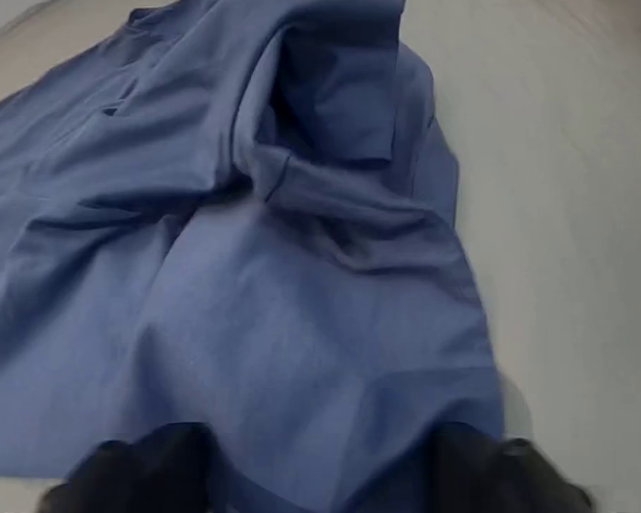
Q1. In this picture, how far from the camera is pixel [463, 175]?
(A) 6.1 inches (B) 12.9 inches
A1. (A) 6.1 inches

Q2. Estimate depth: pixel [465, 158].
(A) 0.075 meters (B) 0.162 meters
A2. (B) 0.162 meters

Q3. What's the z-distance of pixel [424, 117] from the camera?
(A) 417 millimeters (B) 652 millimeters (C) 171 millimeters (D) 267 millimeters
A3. (C) 171 millimeters

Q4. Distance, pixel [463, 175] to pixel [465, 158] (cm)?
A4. 1.1 centimeters

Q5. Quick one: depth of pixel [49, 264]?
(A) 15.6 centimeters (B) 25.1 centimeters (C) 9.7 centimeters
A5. (A) 15.6 centimeters

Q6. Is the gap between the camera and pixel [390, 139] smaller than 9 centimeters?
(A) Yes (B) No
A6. (B) No

